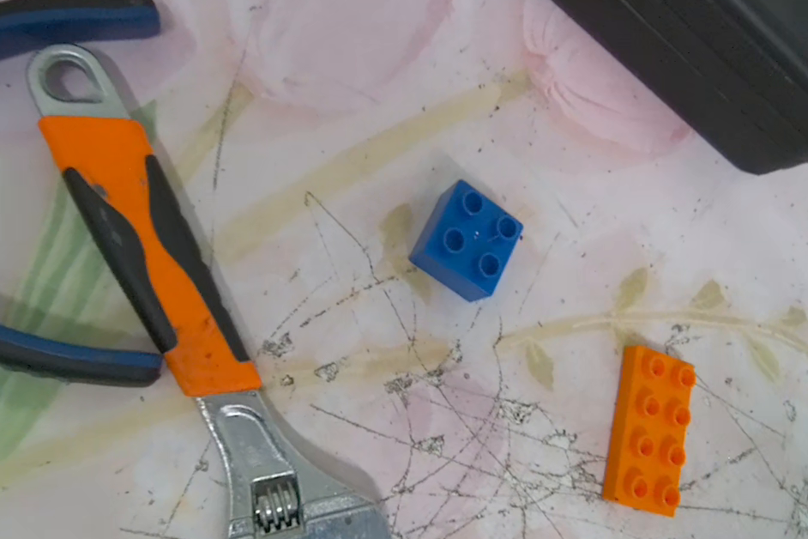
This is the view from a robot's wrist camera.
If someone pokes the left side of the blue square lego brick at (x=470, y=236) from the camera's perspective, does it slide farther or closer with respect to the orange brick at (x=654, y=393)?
closer

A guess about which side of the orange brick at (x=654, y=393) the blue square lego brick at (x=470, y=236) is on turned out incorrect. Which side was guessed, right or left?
right

